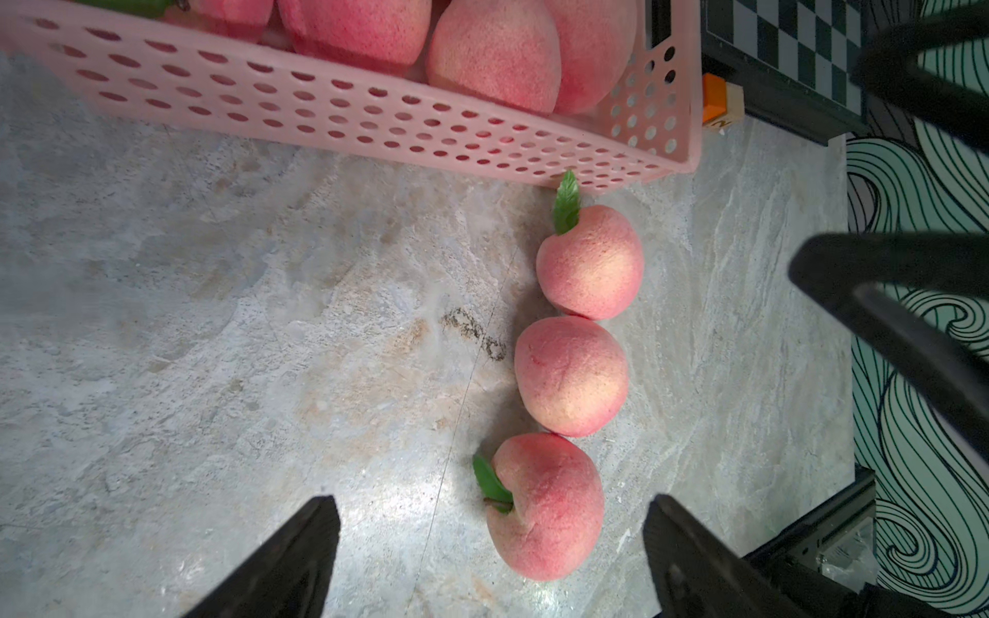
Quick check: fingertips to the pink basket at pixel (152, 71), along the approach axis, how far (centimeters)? 9.0 cm.
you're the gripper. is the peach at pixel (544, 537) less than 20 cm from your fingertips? Yes.
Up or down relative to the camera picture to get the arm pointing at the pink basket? Up.
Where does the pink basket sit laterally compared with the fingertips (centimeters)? Left: 12.4 cm.
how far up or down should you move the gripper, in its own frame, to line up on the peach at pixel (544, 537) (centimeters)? Down: 10.7 cm.
